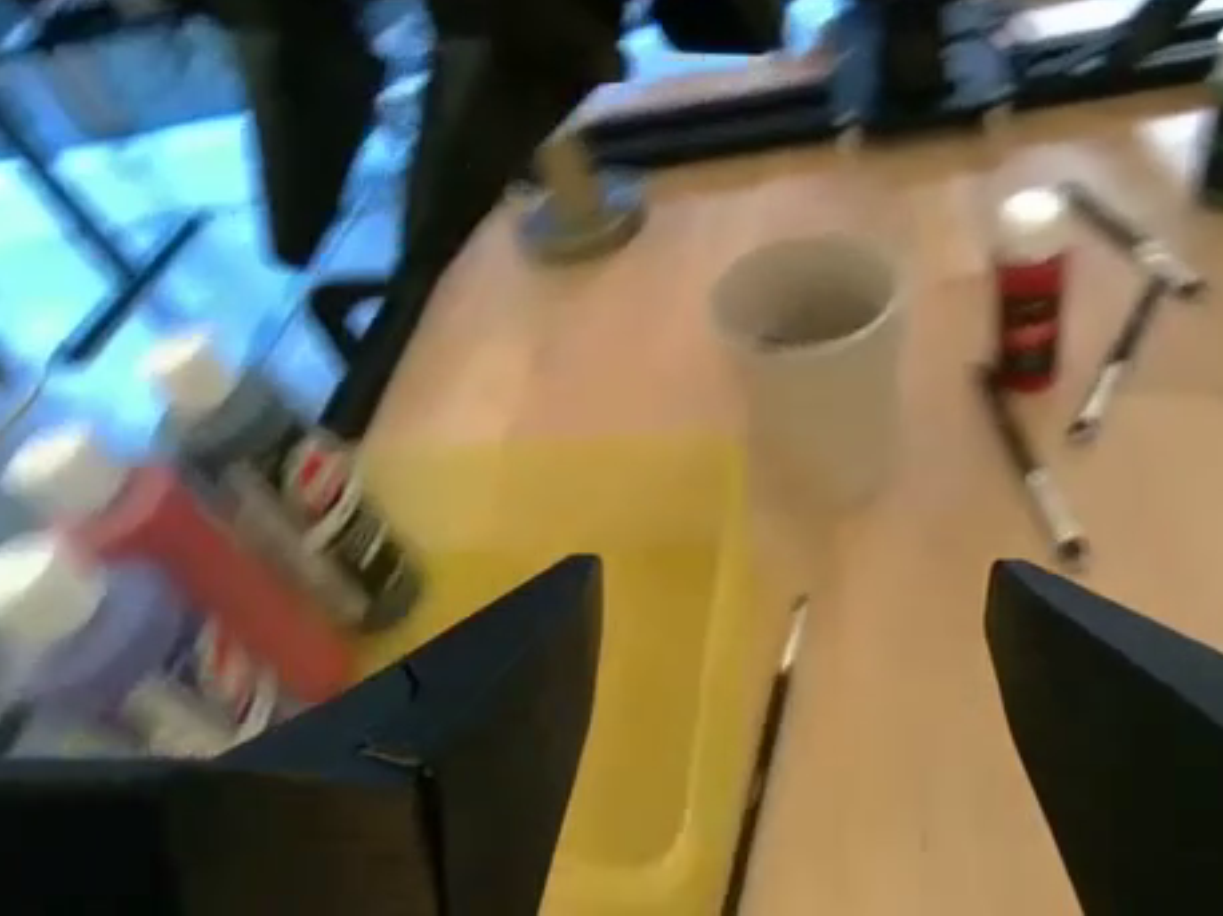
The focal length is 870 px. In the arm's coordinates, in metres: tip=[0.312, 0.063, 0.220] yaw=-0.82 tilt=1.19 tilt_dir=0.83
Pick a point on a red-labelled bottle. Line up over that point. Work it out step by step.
Red-labelled bottle: at (1026, 276)
Going straight down, the gripper lands: below the image
Error right in the image ≈ 0.102 m
Error up in the image ≈ 0.271 m
Image right, in the arm's axes = (cos(yaw), sin(yaw)) = (cos(-0.82), sin(-0.82)) = (0.682, -0.731)
Image up, in the arm's axes = (-sin(yaw), cos(yaw)) = (0.731, 0.682)
Move = error right · image right + error up · image up = 0.102 · (0.682, -0.731) + 0.271 · (0.731, 0.682) = (0.268, 0.110) m
Goal = tip + move = (0.312, 0.063) + (0.268, 0.110) = (0.580, 0.173) m
Length of the move = √(0.268² + 0.110²) = 0.290 m
Lined up before the move (within 0.02 m)? 0.290 ≥ 0.02, so no
